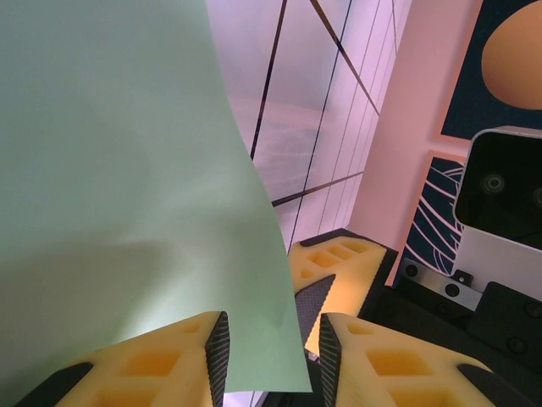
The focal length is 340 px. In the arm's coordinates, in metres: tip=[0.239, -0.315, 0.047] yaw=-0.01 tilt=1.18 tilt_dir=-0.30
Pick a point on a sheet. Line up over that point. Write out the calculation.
Sheet: at (110, 170)
Where the gripper would land: (167, 284)
Offset right in the image ≈ -0.002 m
Offset up in the image ≈ 0.045 m
Image right, in the arm's axes = (cos(yaw), sin(yaw)) = (cos(-0.01), sin(-0.01)) = (1.000, -0.010)
Image up, in the arm's axes = (-sin(yaw), cos(yaw)) = (0.010, 1.000)
Move = offset right × image right + offset up × image up = -0.002 × (1.000, -0.010) + 0.045 × (0.010, 1.000) = (-0.002, 0.045) m
New position = tip + move = (0.239, -0.315) + (-0.002, 0.045) = (0.237, -0.270) m
Distance to move = √((-0.002)² + 0.045²) = 0.045 m
Lined up before moving (within 0.02 m)? 0.045 ≥ 0.02, so no
